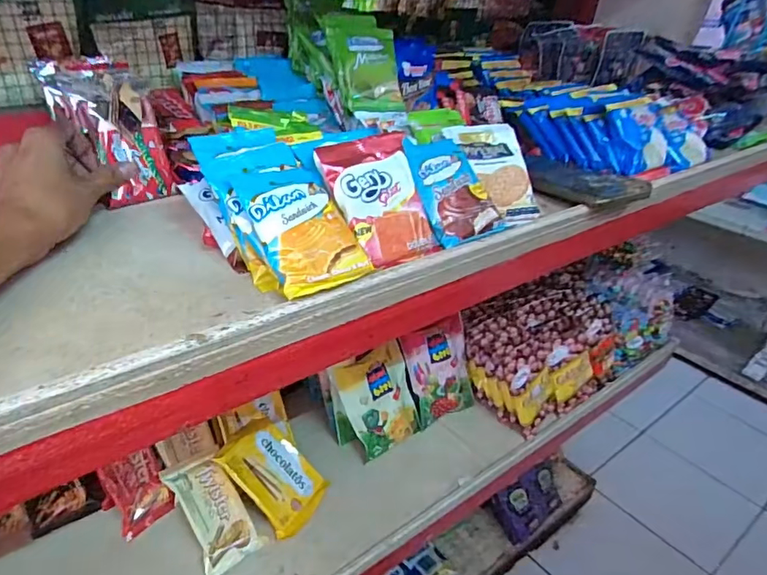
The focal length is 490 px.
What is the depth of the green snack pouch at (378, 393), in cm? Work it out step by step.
Endpoints: (359, 356), (397, 444)
True size ≈ 13.7 cm
Size in the image = √((397 - 359)² + (444 - 356)²) = 96 px
Depth = focal length · true size / size in the image = 490 · 13.7 / 96 = 69.9 cm
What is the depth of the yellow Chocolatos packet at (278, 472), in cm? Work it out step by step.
Endpoints: (236, 432), (306, 523)
True size ≈ 14.6 cm
Size in the image = √((306 - 236)² + (523 - 432)²) = 115 px
Depth = focal length · true size / size in the image = 490 · 14.6 / 115 = 62.2 cm
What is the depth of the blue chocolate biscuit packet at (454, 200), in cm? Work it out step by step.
Endpoints: (406, 139), (449, 248)
True size ≈ 9.9 cm
Size in the image = √((449 - 406)² + (248 - 139)²) = 117 px
Depth = focal length · true size / size in the image = 490 · 9.9 / 117 = 41.5 cm
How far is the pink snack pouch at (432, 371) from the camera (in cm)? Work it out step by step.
Endpoints: (429, 326), (450, 414)
True size ≈ 13.8 cm
Size in the image = √((450 - 429)² + (414 - 326)²) = 90 px
Depth = focal length · true size / size in the image = 490 · 13.8 / 90 = 75.1 cm
